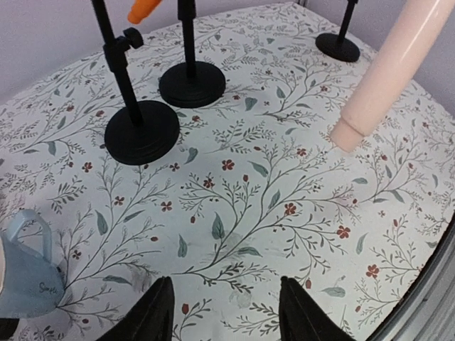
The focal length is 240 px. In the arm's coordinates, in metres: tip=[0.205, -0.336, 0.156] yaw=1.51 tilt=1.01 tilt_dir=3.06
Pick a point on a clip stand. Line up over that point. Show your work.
Clip stand: pixel (143, 131)
Where the gripper would land: (220, 298)
Offset right in the image ≈ -0.107 m
Offset up in the image ≈ 0.202 m
Image right, in the arm's axes = (cos(yaw), sin(yaw)) = (cos(1.51), sin(1.51)) = (0.061, 0.998)
Image up, in the arm's axes = (-sin(yaw), cos(yaw)) = (-0.998, 0.061)
Move = offset right * image right + offset up * image up = -0.107 * (0.061, 0.998) + 0.202 * (-0.998, 0.061) = (-0.208, -0.094) m
Target = tip + move = (0.205, -0.336) + (-0.208, -0.094) = (-0.003, -0.430) m
Distance to move = sqrt((-0.208)^2 + (-0.094)^2) = 0.228 m
Lined up to begin with (within 0.02 m)? 0.228 >= 0.02, so no
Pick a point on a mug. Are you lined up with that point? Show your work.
Mug: pixel (32, 290)
Where the gripper would land: (220, 298)
Offset right in the image ≈ -0.173 m
Offset up in the image ≈ -0.021 m (measured parallel to the ground, though from here the point appears above the landing spot)
Image right, in the arm's axes = (cos(yaw), sin(yaw)) = (cos(1.51), sin(1.51)) = (0.061, 0.998)
Image up, in the arm's axes = (-sin(yaw), cos(yaw)) = (-0.998, 0.061)
Move = offset right * image right + offset up * image up = -0.173 * (0.061, 0.998) + (-0.021) * (-0.998, 0.061) = (0.010, -0.174) m
Target = tip + move = (0.205, -0.336) + (0.010, -0.174) = (0.215, -0.510) m
Distance to move = sqrt(0.010^2 + (-0.174)^2) = 0.174 m
Lined up (within 0.02 m)? 0.174 >= 0.02, so no
